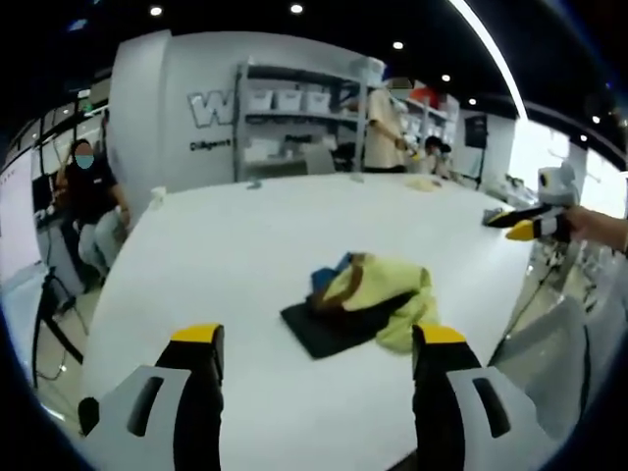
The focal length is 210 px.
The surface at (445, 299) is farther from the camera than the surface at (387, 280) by 48 mm.
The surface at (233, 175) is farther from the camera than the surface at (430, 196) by 1469 mm.
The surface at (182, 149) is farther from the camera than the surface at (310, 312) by 1711 mm.
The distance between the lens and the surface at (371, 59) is 2070 mm.
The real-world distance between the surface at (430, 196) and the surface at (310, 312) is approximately 1037 mm.
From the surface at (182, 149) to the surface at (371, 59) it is 2795 mm.
